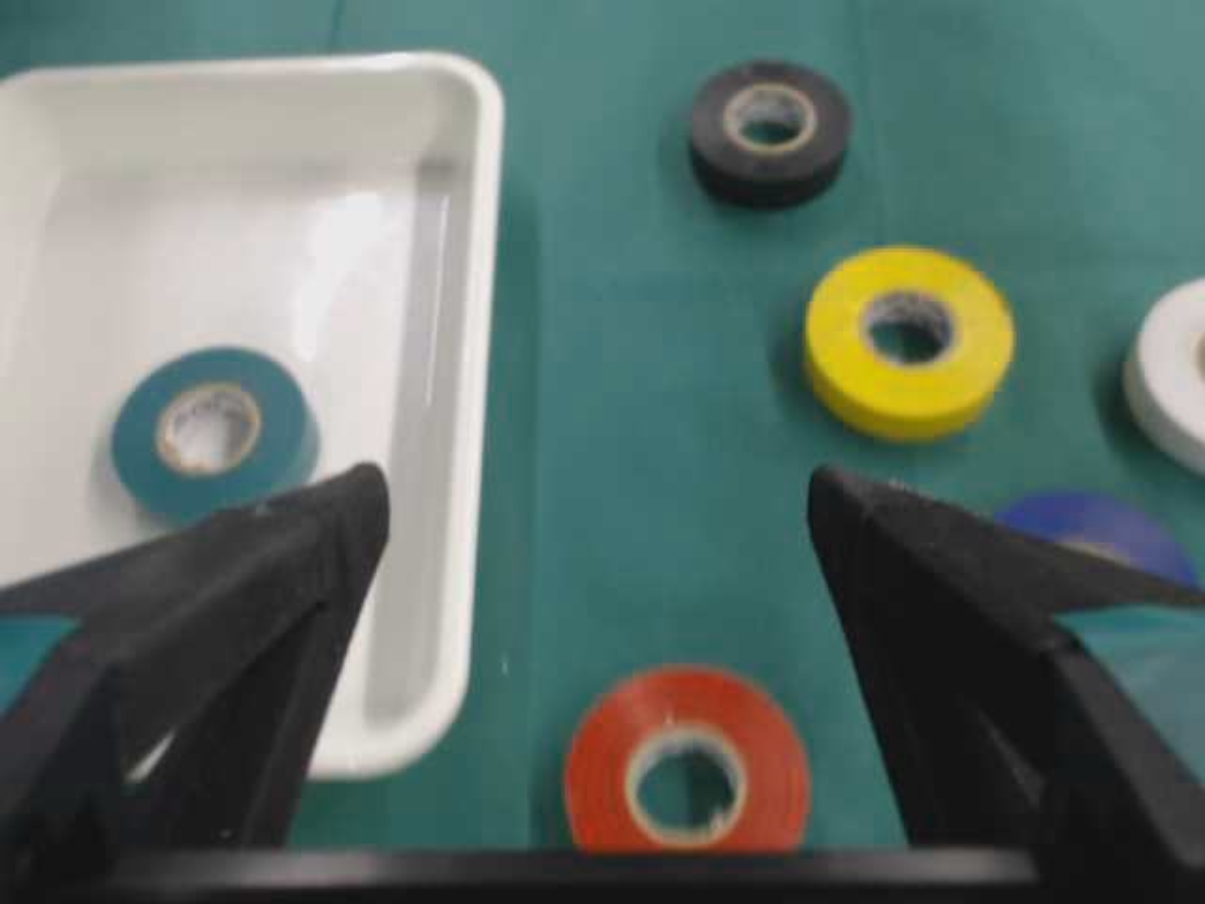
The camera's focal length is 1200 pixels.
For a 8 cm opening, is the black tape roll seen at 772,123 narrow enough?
Yes

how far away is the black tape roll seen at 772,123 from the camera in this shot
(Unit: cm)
About 51.1 cm

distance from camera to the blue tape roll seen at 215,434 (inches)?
About 17.8 in

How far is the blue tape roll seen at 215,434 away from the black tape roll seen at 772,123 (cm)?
About 26.3 cm

